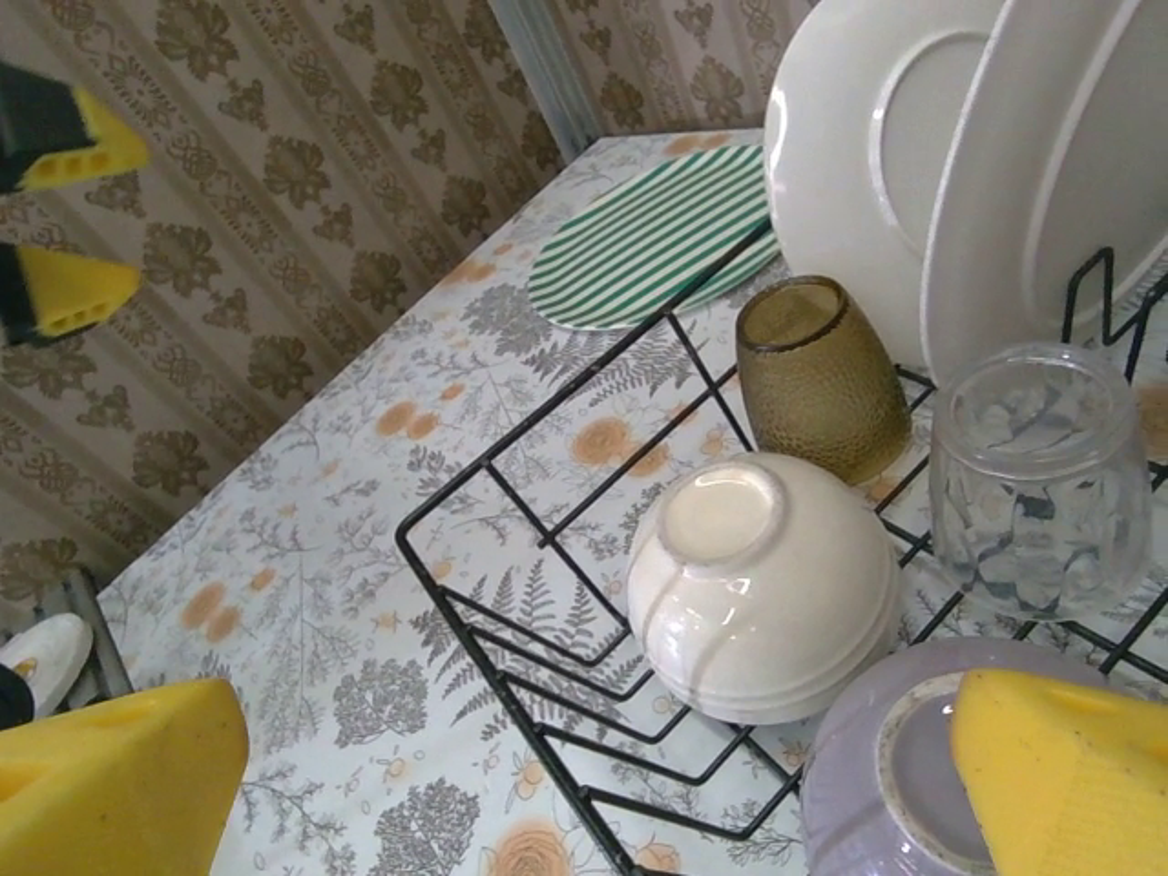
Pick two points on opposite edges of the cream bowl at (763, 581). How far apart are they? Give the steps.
Actual span ~ 10.4 cm
Edges: (659, 676), (858, 499)
Span in the image = sqrt((858 - 659)**2 + (676 - 499)**2) = 266 px
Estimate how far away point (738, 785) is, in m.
0.28
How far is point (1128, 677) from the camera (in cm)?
24.6
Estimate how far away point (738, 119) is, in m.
0.74
